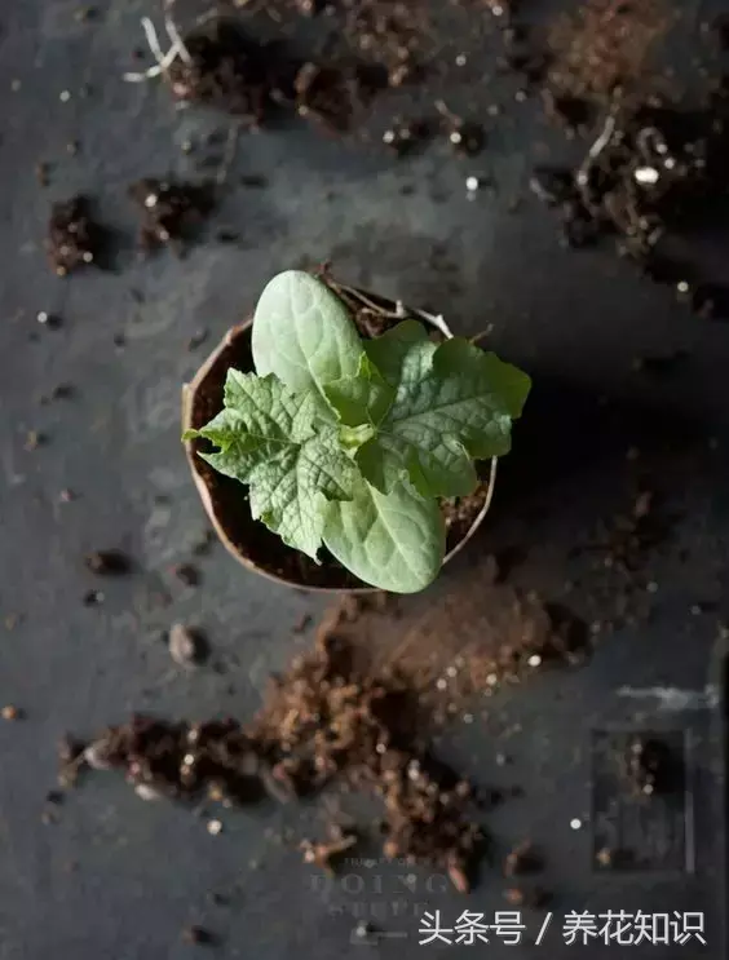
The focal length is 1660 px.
Prompt: Length of the green leaf seen at [281, 456] (longest side)?
Response: approx. 45 millimetres

Prompt: Could a parallel gripper set to 200 millimetres close around the pot rim seen at [206, 490]?
Response: yes

Prompt: what is distance between the green leaf seen at [281, 456] and the young plant seen at [358, 430]
Response: approx. 19 millimetres

